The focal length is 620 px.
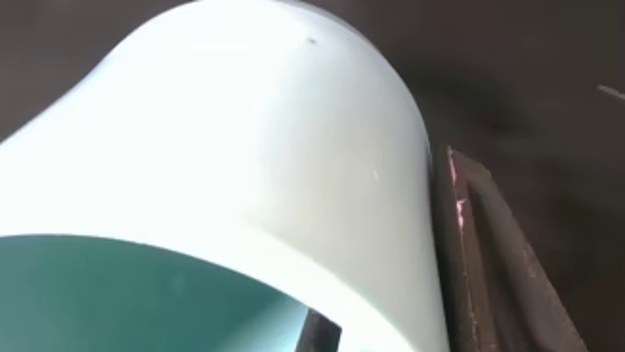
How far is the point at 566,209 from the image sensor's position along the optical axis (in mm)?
192

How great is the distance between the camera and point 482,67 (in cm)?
18.2

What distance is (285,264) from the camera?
2.59 inches

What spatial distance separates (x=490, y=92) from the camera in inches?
7.26

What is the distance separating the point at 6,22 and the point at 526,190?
19.3cm

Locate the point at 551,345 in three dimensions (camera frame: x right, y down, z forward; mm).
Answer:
(31, 22, 76)

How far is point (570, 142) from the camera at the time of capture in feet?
0.598

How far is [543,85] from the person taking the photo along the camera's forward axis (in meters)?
0.178

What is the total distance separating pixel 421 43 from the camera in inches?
7.28

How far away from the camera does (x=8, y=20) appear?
235 mm

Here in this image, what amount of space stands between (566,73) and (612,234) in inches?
2.20

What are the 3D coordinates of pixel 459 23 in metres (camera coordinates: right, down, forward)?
(0.043, -0.044, 0.179)

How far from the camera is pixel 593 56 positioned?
0.169 meters

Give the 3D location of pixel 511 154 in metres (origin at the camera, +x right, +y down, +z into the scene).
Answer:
(0.063, -0.007, 0.191)

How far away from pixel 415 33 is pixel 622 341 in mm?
129
